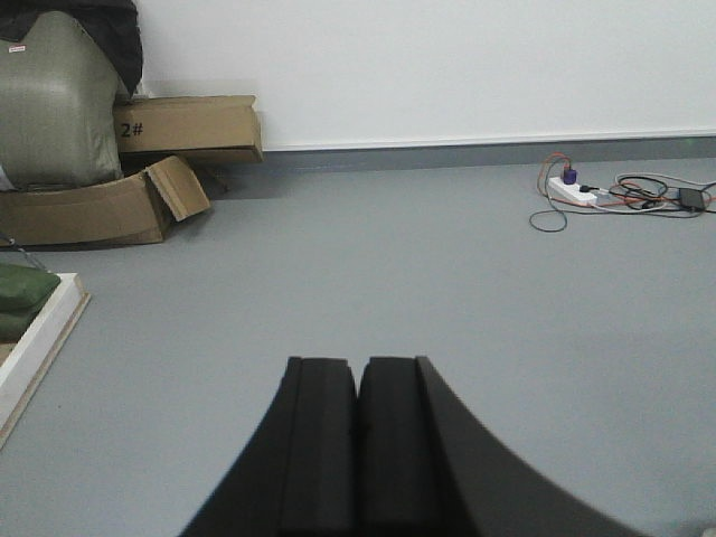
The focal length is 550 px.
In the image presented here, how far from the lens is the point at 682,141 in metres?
2.446

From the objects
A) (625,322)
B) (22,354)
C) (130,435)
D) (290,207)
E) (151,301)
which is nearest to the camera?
(130,435)

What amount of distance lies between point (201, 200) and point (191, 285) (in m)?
0.453

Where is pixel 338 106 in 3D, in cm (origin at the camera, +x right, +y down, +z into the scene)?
(-7.5, -59.0, 230.5)

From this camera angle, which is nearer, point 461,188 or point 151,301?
point 151,301

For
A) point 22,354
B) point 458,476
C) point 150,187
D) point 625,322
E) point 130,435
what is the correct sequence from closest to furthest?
point 458,476 < point 130,435 < point 22,354 < point 625,322 < point 150,187

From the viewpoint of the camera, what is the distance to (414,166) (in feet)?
8.032

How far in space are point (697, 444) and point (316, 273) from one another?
1090 mm

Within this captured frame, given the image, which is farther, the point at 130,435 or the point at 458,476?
the point at 130,435

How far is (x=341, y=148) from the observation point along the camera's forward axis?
2388 mm

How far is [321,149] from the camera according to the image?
238.8 cm

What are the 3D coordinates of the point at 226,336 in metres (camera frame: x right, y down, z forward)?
(-0.356, 0.239, 1.526)

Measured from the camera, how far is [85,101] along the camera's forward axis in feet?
5.857

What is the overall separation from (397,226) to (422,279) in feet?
1.113

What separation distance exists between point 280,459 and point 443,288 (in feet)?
5.350

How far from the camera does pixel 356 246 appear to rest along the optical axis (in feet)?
6.262

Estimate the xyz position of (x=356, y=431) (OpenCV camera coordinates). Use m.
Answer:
(0.000, 0.033, 0.101)

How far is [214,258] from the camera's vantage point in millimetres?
1869

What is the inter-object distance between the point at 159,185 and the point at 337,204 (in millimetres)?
665

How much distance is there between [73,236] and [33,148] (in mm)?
320

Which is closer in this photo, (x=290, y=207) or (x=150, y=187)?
(x=150, y=187)

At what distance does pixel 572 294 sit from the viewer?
165.7 centimetres

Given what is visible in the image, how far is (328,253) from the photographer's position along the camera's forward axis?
187.8 cm
